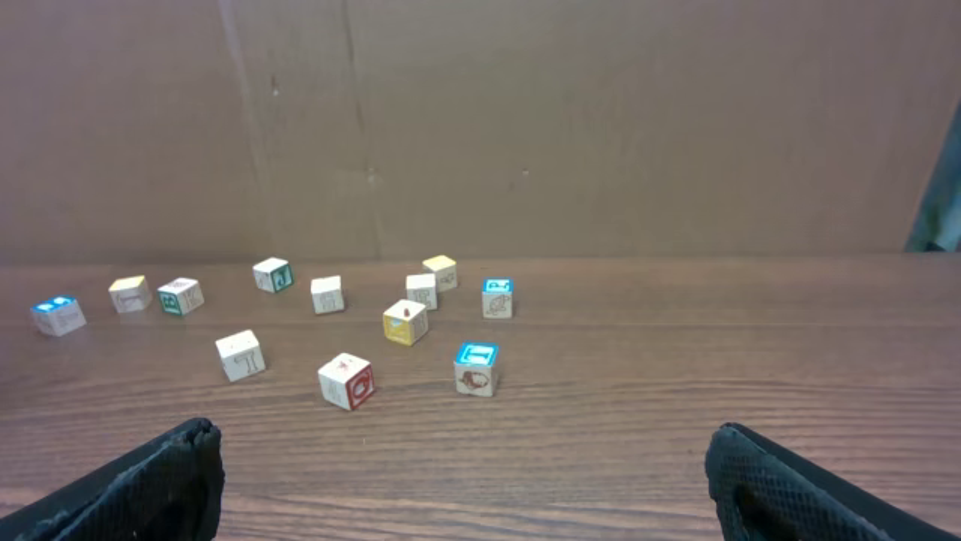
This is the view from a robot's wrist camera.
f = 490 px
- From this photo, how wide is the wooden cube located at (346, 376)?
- 4.7 cm
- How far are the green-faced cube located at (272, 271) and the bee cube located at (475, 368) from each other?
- 30.9 cm
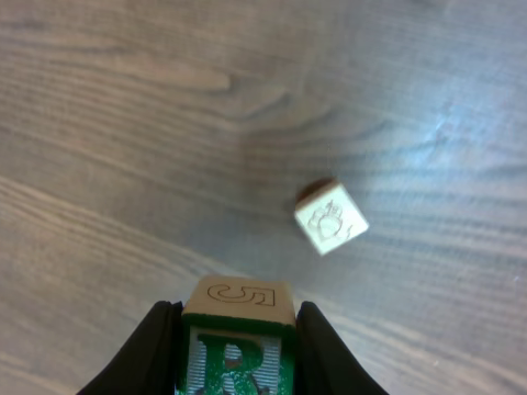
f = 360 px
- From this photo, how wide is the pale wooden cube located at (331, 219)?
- 3.1 cm
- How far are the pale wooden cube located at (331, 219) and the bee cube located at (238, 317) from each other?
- 12.6 cm
